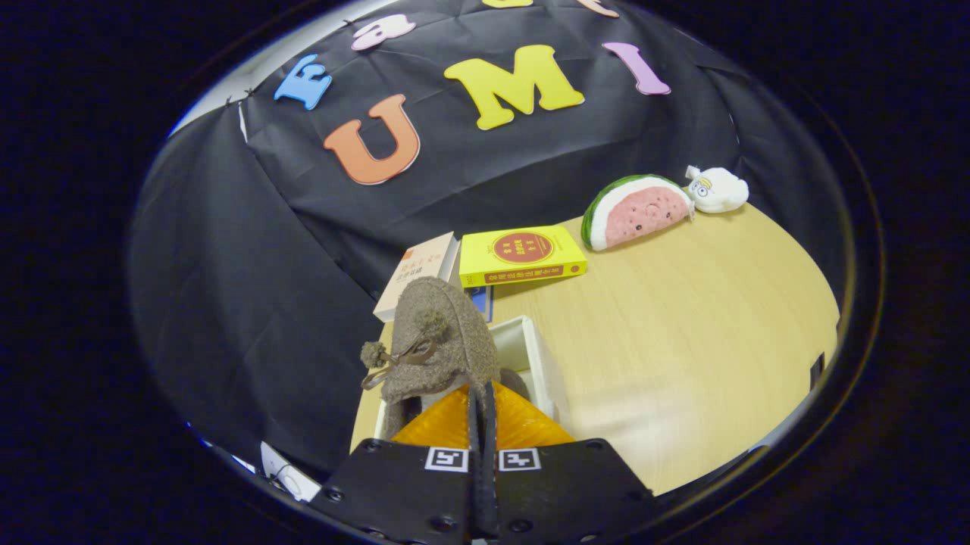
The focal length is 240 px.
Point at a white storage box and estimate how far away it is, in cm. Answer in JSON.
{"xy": [530, 350], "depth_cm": 24.2}
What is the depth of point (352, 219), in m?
0.769
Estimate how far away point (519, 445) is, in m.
0.076
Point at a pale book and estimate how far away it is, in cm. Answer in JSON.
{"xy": [418, 271], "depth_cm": 58.3}
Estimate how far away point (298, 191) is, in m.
0.670
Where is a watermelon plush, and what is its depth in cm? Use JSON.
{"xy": [636, 210], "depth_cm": 45.6}
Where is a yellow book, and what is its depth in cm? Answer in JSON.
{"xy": [524, 255], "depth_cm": 52.1}
